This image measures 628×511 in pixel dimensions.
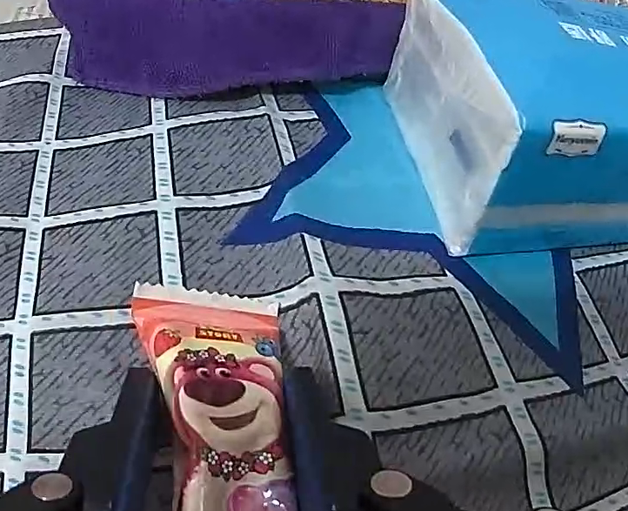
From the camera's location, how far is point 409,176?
18.2 centimetres

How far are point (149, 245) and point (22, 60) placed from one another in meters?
0.128

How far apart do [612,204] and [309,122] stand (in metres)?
0.110

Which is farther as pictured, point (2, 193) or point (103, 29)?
point (103, 29)

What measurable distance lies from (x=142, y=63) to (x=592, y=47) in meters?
0.159

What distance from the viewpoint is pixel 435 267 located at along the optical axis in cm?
15.8

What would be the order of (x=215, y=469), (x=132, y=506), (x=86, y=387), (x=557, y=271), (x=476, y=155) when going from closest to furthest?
(x=132, y=506)
(x=215, y=469)
(x=86, y=387)
(x=476, y=155)
(x=557, y=271)

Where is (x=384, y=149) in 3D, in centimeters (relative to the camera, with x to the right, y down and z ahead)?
(2.6, -3.8, 18.9)

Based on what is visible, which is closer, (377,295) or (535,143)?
(535,143)

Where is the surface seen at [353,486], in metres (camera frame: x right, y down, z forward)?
(0.007, 0.037, 0.081)

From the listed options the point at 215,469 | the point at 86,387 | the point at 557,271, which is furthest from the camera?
the point at 557,271

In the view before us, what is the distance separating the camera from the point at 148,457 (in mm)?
87

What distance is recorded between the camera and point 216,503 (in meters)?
0.089

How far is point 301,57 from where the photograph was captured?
0.617 ft

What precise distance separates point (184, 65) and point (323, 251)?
8.8 centimetres

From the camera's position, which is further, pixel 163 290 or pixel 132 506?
pixel 163 290

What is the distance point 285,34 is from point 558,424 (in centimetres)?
15.5

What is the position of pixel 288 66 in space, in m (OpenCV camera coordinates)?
(-0.008, -0.069, 0.189)

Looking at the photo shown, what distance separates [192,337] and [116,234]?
2.09 inches

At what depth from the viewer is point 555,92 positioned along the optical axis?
12.7cm

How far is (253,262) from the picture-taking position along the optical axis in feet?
0.492

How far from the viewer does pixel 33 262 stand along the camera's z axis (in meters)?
0.142

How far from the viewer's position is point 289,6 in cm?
17.9
